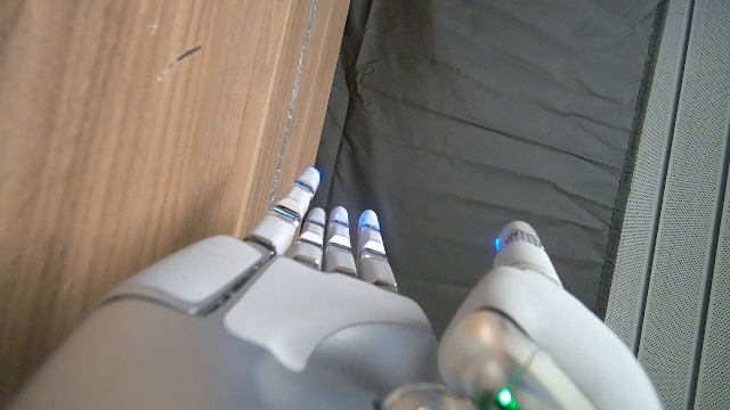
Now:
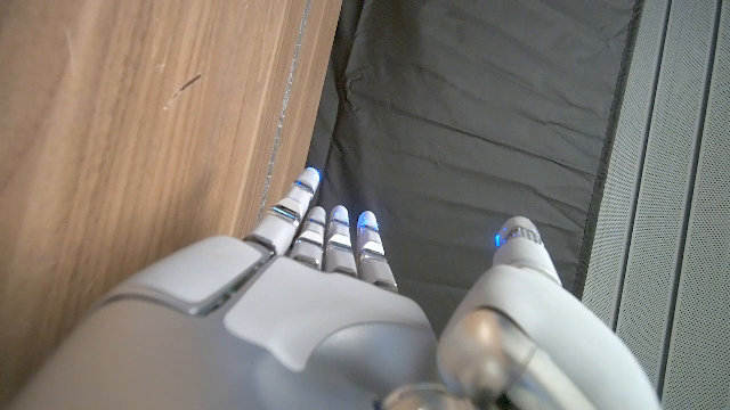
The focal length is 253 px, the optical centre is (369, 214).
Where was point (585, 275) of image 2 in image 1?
[611, 275]
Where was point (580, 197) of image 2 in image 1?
[604, 193]
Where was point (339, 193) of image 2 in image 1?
[350, 190]
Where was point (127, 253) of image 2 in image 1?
[116, 246]
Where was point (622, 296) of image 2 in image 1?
[647, 298]
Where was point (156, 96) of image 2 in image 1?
[148, 62]
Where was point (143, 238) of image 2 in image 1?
[135, 230]
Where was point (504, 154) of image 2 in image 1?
[523, 148]
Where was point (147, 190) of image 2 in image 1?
[139, 174]
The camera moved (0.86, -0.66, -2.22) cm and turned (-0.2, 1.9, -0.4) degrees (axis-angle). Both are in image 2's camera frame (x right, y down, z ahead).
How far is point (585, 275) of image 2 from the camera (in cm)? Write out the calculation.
Match in image 1: (611, 275)
Lens distortion: small
Corrected for the turn = (611, 275) rotated by (0.2, -1.9, 0.4) degrees = (595, 274)
Shift in x = 595 − 585 = 10 px
Pixels from centre = 595 − 369 = 226 px
Depth = (focal length × move right − pixels from centre × move ahead) ÷ shift = (253 × 0.86 − 226 × (-2.22)) ÷ 10 = (217.58 − (-501.72)) ÷ 10 = 719.3 ÷ 10 = 71.9 cm
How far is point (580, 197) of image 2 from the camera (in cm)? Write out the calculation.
Match in image 1: (604, 193)
Lens distortion: small
Corrected for the turn = (604, 193) rotated by (0.2, -1.9, 0.4) degrees = (589, 194)
Shift in x = 589 − 580 = 9 px, too small to triangulate
Estimated depth ≈ 71.2 cm
